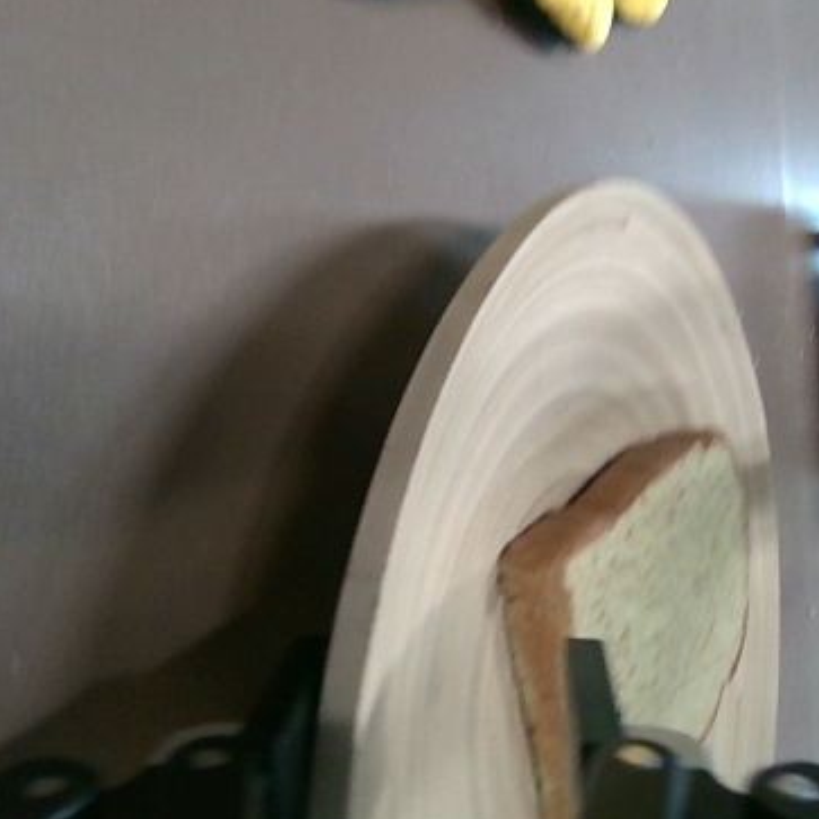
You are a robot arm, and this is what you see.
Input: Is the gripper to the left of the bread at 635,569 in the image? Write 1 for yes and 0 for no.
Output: 1
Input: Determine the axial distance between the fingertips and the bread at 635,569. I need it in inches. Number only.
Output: 4.0
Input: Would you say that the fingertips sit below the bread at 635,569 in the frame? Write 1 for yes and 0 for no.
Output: 1
